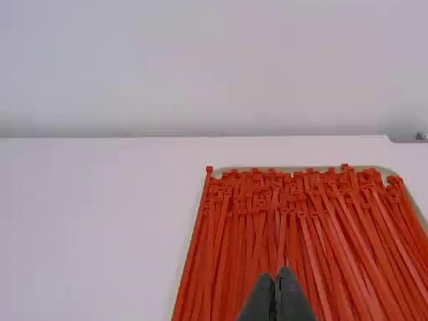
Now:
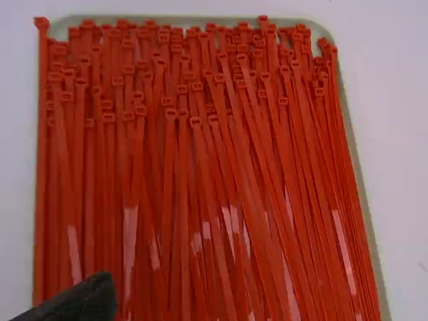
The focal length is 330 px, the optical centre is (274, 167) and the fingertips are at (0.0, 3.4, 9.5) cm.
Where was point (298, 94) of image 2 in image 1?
[376, 201]
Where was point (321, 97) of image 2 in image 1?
[395, 203]
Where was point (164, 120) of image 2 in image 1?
[279, 214]
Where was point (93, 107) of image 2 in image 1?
[233, 206]
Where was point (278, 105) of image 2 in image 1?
[362, 208]
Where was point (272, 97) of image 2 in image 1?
[357, 203]
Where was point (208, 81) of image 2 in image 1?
[310, 194]
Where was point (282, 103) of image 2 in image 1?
[365, 207]
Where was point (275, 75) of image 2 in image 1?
[357, 193]
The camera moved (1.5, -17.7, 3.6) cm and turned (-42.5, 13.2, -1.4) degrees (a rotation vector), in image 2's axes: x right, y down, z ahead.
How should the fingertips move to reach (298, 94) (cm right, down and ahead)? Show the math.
Match in image 1: (376, 201)
Lens distortion: small
With the camera's turn undone = (376, 201) rotated by (42.5, -13.2, 1.4) degrees = (309, -72)
Shift in y = -72 - 94 = -166 px
Pixels from centre = -72 - 167 = -239 px
Depth = (focal length * move down - pixels from centre * move ahead) / shift = (330 * (-17.7) - (-239) * 3.6) / (-166) = (-5841 - (-860.4)) / (-166) = -4980.6 / (-166) = 30.0 cm
Right of the camera = (x - centre x) * depth / focal length = (298 - 274) * 30.0 / 330 = 2.2 cm
Down from the camera = (y - centre y) * depth / focal length = (94 - 167) * 30.0 / 330 = -6.6 cm
Offset = (right, down, depth) - fingertips = (2.2, -6.6, 30.0) - (0.0, 3.4, 9.5) = (2.2, -10.0, 20.5) cm
Would the fingertips close on that exact spot? no
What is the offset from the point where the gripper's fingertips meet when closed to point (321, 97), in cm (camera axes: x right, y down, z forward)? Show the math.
Match in image 1: (395, 203)
Lens distortion: small
With the camera's turn undone = (395, 203) rotated by (42.5, -13.2, 1.4) degrees = (330, -67)
Shift in y = -67 - 97 = -164 px
Pixels from centre = -67 - 167 = -234 px
Depth = (focal length * move down - pixels from centre * move ahead) / shift = (330 * (-17.7) - (-234) * 3.6) / (-164) = (-5841 - (-842.4)) / (-164) = -4998.6 / (-164) = 30.5 cm
Right of the camera = (x - centre x) * depth / focal length = (321 - 274) * 30.5 / 330 = 4.3 cm
Down from the camera = (y - centre y) * depth / focal length = (97 - 167) * 30.5 / 330 = -6.5 cm
Offset = (right, down, depth) - fingertips = (4.3, -6.5, 30.5) - (0.0, 3.4, 9.5) = (4.3, -9.9, 21.0) cm
Would the fingertips close on that exact spot? no
